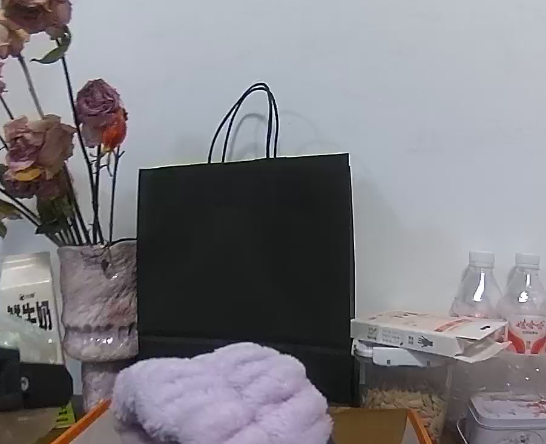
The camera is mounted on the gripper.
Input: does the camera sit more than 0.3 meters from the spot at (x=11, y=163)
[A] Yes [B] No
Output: [A] Yes
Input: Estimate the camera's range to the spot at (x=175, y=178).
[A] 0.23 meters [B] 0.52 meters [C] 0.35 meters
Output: [B] 0.52 meters
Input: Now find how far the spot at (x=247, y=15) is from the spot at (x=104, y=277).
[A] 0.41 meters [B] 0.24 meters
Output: [A] 0.41 meters
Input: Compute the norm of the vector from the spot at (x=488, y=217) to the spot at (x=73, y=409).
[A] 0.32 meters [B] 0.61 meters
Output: [B] 0.61 meters
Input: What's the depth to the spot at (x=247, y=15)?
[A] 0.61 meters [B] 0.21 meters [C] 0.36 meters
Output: [A] 0.61 meters
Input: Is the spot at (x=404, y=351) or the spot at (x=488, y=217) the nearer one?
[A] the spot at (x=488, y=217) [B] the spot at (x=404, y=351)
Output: [B] the spot at (x=404, y=351)
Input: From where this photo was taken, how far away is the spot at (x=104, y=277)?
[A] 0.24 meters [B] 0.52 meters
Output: [B] 0.52 meters
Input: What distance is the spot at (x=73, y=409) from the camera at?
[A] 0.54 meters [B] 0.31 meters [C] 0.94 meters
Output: [A] 0.54 meters
